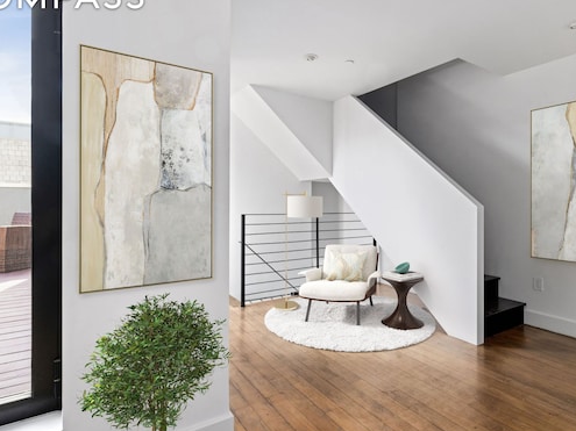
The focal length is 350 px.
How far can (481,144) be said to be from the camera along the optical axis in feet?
13.2

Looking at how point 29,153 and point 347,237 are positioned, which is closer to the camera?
point 29,153

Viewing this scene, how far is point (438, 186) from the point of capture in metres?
3.44

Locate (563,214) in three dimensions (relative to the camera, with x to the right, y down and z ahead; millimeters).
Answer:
(2652, -11, 3229)

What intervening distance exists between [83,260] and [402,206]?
313 centimetres

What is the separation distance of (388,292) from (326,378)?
8.72 ft

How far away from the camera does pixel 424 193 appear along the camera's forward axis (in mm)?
3581

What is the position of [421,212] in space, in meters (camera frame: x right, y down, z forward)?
(1.41, -0.04, 3.62)

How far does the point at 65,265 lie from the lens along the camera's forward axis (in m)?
1.58

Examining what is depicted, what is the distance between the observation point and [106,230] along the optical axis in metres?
1.65

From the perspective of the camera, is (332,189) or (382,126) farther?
(332,189)

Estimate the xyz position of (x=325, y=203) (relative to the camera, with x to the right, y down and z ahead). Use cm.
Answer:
(68, -21, 628)

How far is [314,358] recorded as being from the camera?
2.97 m

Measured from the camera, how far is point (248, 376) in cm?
268

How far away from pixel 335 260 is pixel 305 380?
1678 millimetres

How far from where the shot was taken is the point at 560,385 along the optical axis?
7.84 ft

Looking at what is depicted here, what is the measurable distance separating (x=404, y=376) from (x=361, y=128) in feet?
9.41

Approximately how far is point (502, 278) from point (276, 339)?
262cm

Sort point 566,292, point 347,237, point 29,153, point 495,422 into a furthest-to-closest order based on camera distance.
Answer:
point 347,237, point 566,292, point 495,422, point 29,153

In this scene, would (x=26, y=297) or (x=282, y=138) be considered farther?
(x=282, y=138)

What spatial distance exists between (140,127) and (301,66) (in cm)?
236

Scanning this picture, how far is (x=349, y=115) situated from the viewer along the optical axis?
450cm

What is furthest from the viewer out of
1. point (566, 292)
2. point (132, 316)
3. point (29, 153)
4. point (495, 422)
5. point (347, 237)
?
point (347, 237)
